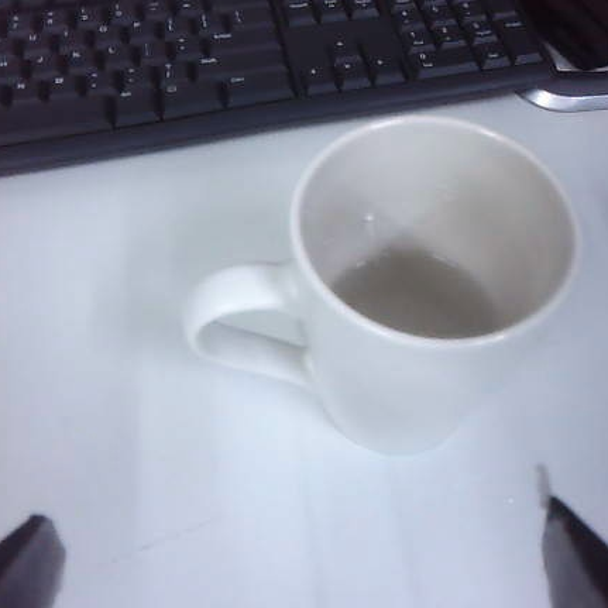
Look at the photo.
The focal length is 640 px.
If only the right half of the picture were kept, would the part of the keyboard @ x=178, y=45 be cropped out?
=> yes
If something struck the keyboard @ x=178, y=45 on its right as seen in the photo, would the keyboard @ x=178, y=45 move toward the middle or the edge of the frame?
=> the edge
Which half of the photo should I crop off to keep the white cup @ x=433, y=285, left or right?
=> left
